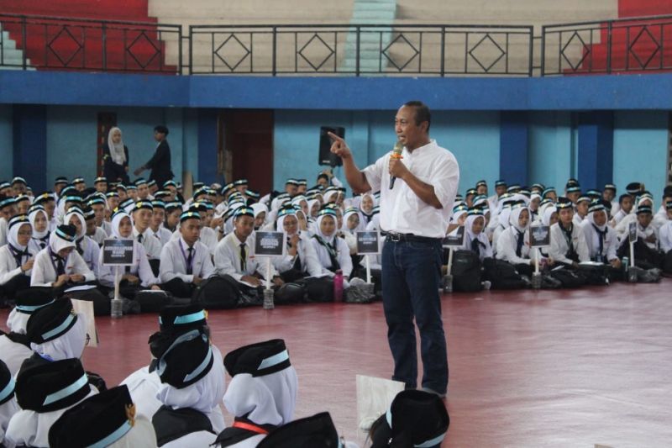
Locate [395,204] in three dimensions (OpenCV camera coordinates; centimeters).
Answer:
(36, -12, 689)

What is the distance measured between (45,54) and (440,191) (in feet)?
52.4

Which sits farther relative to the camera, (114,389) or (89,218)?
(89,218)

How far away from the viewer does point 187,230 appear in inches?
470

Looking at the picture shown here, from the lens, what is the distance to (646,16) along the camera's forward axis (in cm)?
2188

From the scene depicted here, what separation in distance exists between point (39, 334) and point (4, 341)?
455mm

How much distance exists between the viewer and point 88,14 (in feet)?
77.1

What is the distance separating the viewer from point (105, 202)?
47.2ft

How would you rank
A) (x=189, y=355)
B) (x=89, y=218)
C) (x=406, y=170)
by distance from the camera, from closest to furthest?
(x=189, y=355) < (x=406, y=170) < (x=89, y=218)

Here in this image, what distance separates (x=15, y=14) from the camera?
20.6 metres

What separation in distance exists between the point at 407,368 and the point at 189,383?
2.33 metres

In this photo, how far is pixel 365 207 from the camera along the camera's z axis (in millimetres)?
16125

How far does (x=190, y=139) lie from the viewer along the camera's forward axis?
23.5 meters

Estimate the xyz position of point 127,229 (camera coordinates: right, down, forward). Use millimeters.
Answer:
(-2252, 54, 12086)

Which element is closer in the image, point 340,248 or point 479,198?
point 340,248

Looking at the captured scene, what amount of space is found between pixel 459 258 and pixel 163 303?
159 inches

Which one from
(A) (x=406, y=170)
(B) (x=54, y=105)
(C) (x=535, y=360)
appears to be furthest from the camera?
(B) (x=54, y=105)

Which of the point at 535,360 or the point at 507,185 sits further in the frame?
the point at 507,185

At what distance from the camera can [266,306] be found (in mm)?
11977

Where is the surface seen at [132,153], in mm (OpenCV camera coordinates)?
(-4208, -1458, 23141)

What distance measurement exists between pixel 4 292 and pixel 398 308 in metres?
6.05

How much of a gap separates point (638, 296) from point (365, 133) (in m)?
10.3

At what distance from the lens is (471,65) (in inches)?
907
